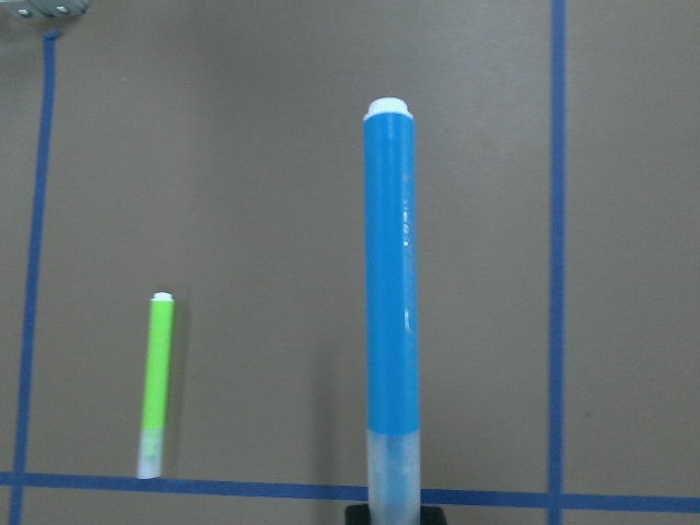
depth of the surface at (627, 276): 0.367 metres
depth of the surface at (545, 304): 0.370 metres
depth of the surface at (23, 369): 0.404 metres
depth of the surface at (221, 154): 0.408 metres
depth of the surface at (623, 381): 0.360 metres
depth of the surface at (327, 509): 0.370 metres
